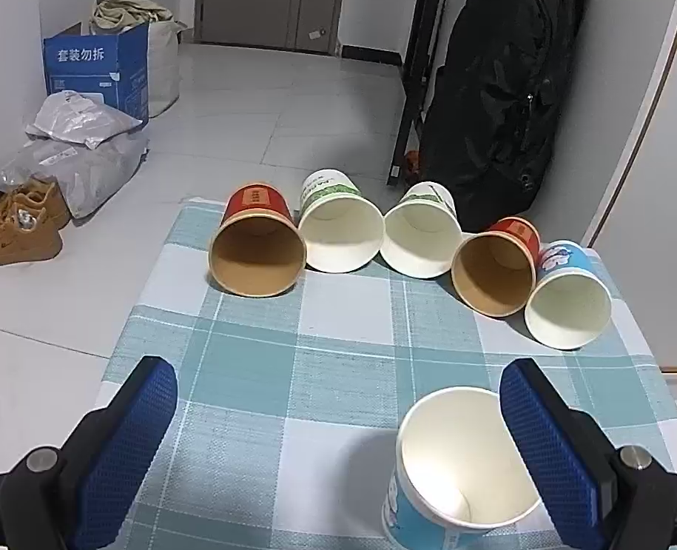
distant one of the teal checked cloth @ (307, 408), the surface at (371, 86): the surface at (371, 86)
the black bag @ (499, 89) camera depth: 55.0 cm
which nearer the surface at (507, 414) vs the surface at (323, 108): the surface at (507, 414)
the surface at (163, 350) distance from viewpoint: 29.0 cm
the surface at (442, 430) depth from viewpoint: 20.9 cm
